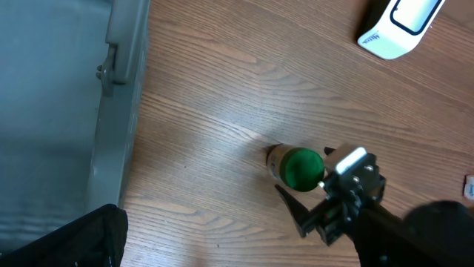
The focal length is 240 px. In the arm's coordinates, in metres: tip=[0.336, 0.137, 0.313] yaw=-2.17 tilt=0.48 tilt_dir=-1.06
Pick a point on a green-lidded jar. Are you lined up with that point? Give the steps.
Green-lidded jar: pixel (295, 164)
Going straight down, the gripper lands at: (193, 148)
Error right in the image ≈ 0.146 m
Error up in the image ≈ -0.017 m
Image right, in the arm's axes = (cos(yaw), sin(yaw)) = (cos(-2.17), sin(-2.17)) = (-0.564, -0.826)
Image up, in the arm's axes = (-sin(yaw), cos(yaw)) = (0.826, -0.564)
Move = error right × image right + error up × image up = 0.146 × (-0.564, -0.826) + (-0.017) × (0.826, -0.564) = (-0.096, -0.111) m
Target = tip + move = (0.336, 0.137) + (-0.096, -0.111) = (0.240, 0.026) m
Distance to move = √((-0.096)² + (-0.111)²) = 0.147 m
Lined up (within 0.02 m)? 0.147 ≥ 0.02, so no
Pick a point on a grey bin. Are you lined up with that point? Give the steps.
Grey bin: pixel (69, 111)
Going straight down, the gripper lands at: (193, 148)
Error right in the image ≈ -0.185 m
Error up in the image ≈ 0.058 m
Image right, in the arm's axes = (cos(yaw), sin(yaw)) = (cos(-2.17), sin(-2.17)) = (-0.564, -0.826)
Image up, in the arm's axes = (-sin(yaw), cos(yaw)) = (0.826, -0.564)
Move = error right × image right + error up × image up = -0.185 × (-0.564, -0.826) + 0.058 × (0.826, -0.564) = (0.152, 0.120) m
Target = tip + move = (0.336, 0.137) + (0.152, 0.120) = (0.488, 0.257) m
Distance to move = √(0.152² + 0.120²) = 0.194 m
Lined up (within 0.02 m)? 0.194 ≥ 0.02, so no
